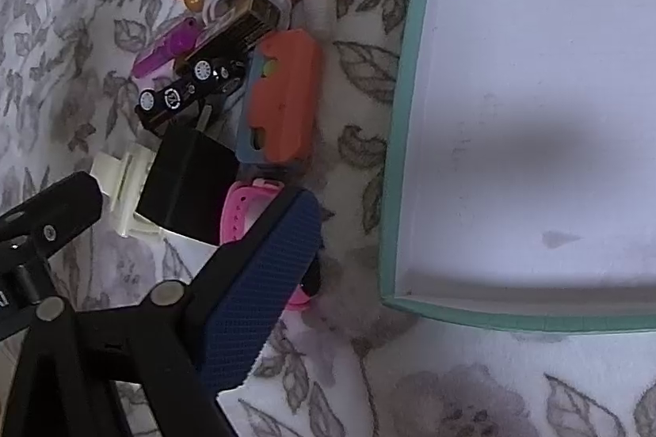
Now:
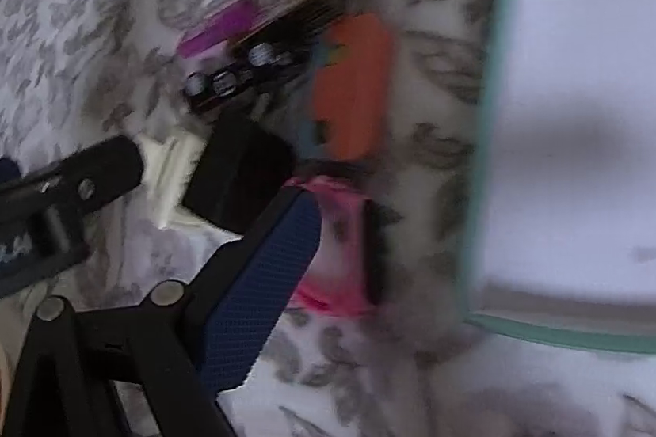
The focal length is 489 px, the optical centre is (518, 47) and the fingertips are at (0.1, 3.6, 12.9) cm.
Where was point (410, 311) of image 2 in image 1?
[342, 302]
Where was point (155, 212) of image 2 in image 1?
[117, 222]
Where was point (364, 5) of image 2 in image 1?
[294, 20]
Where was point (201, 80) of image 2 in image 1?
[152, 96]
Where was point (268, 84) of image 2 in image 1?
[211, 97]
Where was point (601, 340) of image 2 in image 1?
[522, 321]
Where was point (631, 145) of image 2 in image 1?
[544, 137]
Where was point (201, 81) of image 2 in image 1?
[152, 97]
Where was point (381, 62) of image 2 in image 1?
[310, 71]
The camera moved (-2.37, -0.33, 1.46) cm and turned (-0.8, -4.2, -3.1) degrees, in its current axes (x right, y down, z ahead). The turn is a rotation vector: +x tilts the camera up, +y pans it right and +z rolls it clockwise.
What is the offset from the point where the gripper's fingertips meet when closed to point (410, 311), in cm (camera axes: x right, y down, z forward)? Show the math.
In image 1: (342, 302)
Lens distortion: too large to triangulate
Depth ≈ 17.5 cm
Right of the camera ≈ -4.4 cm
Down from the camera ≈ 10.8 cm
From the fingertips = (right, down, depth) - fingertips = (-4.4, 10.8, 17.5) - (0.1, 3.6, 12.9) = (-4.5, 7.2, 4.6) cm
If I closed now, would that point be between the fingertips? no
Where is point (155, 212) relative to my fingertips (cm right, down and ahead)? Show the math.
In image 1: (117, 222)
Lens distortion: too large to triangulate
Depth ≈ 17.9 cm
Right of the camera ≈ -17.7 cm
Down from the camera ≈ 8.0 cm
From the fingertips = (right, down, depth) - fingertips = (-17.7, 8.0, 17.9) - (0.1, 3.6, 12.9) = (-17.8, 4.4, 5.0) cm
If I closed now, would that point be between the fingertips? no
